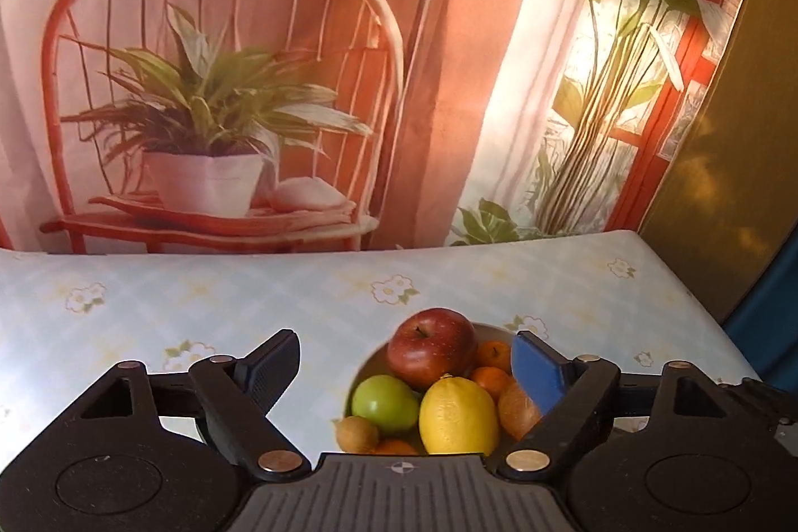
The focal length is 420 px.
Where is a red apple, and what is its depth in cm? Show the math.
Location: (434, 343)
Edges: (389, 364), (474, 329)
Size in pixels = √((474 − 389)² + (364 − 329)²) = 92 px
Real size ≈ 6.7 cm
Distance from the camera = focal length × real size / size in pixels = 420 × 6.7 / 92 = 30.6 cm
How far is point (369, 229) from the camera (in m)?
0.547
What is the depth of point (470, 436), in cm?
24.1
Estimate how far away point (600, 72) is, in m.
0.469
